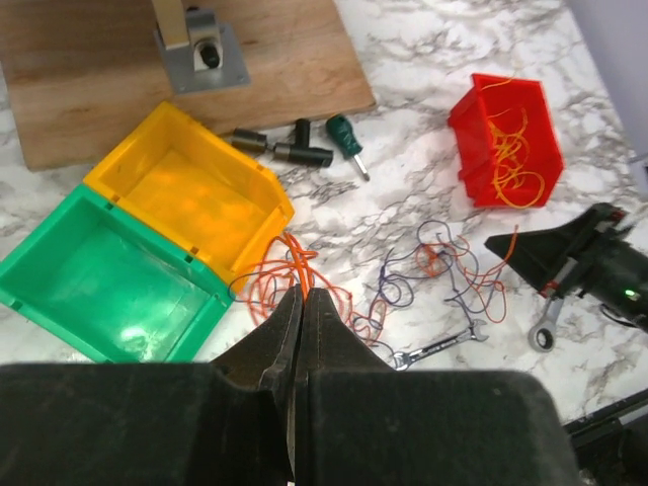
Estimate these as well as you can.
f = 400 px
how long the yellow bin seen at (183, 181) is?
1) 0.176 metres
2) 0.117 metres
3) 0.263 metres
1)
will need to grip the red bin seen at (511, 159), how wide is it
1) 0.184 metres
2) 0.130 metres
2)
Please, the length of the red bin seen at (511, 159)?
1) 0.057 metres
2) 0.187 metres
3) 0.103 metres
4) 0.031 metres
2)
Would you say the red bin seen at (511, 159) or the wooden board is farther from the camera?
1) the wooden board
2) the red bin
2)
